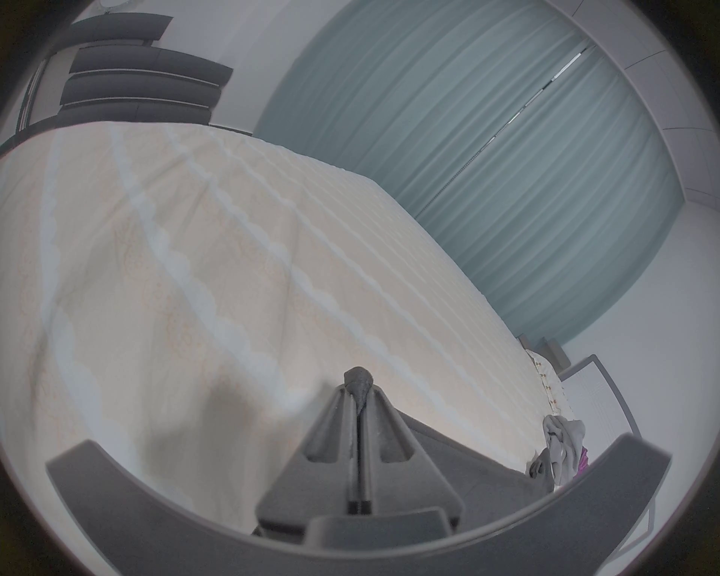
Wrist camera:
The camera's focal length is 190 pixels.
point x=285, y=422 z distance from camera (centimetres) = 8.0
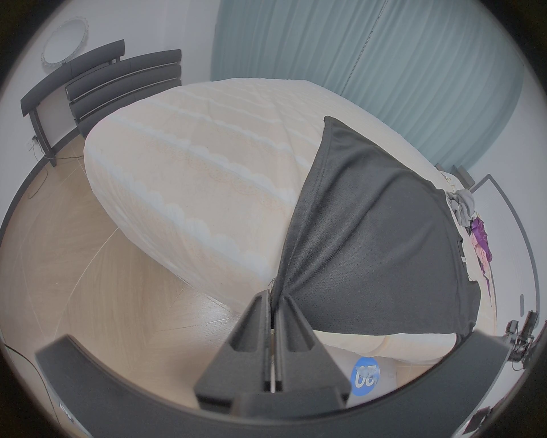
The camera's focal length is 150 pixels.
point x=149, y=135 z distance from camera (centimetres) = 15.2
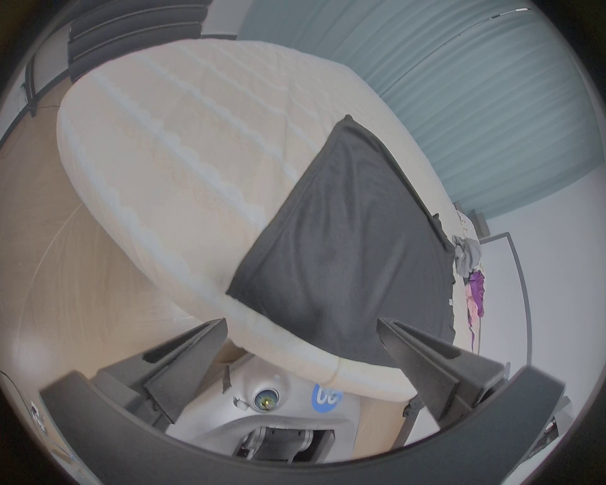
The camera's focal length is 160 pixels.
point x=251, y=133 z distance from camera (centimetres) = 16.6
